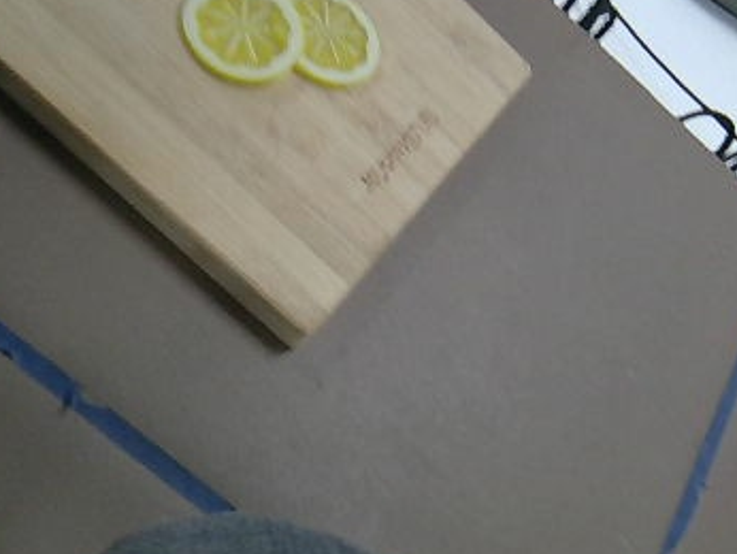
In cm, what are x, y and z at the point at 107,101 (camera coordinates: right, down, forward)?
(-11.1, -7.5, 42.7)

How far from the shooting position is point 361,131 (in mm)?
487

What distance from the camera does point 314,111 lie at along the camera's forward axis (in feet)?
1.57

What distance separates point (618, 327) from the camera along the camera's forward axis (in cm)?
53.6

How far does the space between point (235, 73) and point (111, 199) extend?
0.09 metres

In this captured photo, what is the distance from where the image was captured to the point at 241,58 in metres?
0.47

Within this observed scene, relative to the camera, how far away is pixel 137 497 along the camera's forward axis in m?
0.37

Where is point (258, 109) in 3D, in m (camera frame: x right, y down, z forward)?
(-0.051, -0.077, 0.462)

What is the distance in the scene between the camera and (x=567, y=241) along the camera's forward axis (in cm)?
54.6

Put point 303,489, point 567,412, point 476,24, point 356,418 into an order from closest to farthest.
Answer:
point 303,489 < point 356,418 < point 567,412 < point 476,24

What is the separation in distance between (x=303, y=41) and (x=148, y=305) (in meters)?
0.16

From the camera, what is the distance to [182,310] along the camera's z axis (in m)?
0.42

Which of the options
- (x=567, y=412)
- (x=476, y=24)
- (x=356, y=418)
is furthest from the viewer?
(x=476, y=24)

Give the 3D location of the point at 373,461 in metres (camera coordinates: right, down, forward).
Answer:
(0.002, 0.081, 0.428)

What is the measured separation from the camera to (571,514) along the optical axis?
46.7 cm

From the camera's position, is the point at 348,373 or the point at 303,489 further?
the point at 348,373

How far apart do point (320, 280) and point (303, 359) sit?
3.6cm

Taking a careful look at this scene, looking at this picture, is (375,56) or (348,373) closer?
(348,373)

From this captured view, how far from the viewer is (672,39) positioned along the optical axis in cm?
85.7

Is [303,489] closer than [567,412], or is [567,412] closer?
[303,489]

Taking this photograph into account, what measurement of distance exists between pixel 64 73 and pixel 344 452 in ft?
0.65

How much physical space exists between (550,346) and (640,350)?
0.06 m

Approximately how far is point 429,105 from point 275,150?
10.0cm
